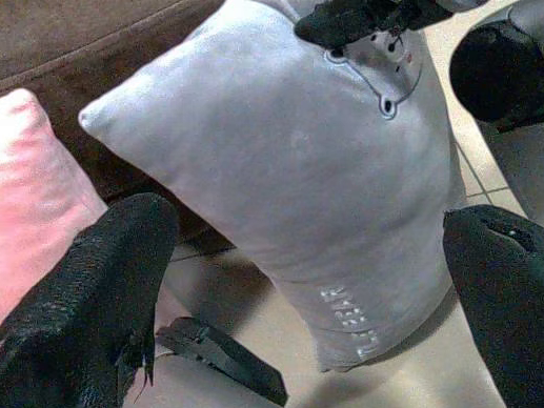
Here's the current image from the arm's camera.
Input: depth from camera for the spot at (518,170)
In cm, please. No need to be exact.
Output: 41 centimeters
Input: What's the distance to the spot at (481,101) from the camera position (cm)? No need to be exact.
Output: 39 centimeters
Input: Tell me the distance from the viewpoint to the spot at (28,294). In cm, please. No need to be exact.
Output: 6 centimeters
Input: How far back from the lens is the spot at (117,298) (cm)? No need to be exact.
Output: 7 centimeters
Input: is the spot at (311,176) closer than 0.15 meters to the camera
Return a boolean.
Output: False
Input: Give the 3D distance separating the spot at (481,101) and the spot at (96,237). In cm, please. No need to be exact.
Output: 40 centimeters
